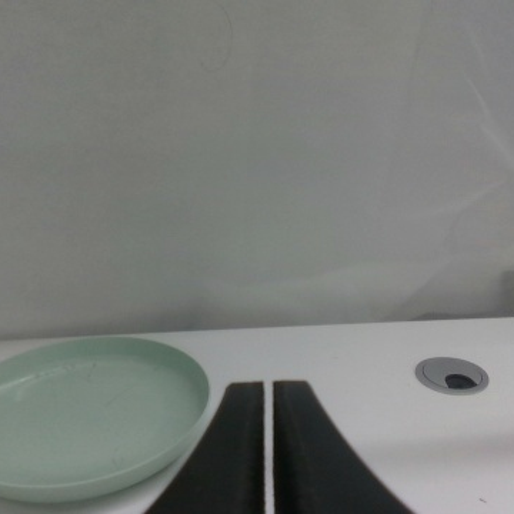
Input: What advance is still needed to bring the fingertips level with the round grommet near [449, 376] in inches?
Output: 14.1
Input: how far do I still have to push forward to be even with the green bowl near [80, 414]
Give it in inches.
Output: 11.9
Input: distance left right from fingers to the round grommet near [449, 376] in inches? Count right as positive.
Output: +6.1
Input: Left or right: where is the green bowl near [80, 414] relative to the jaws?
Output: left
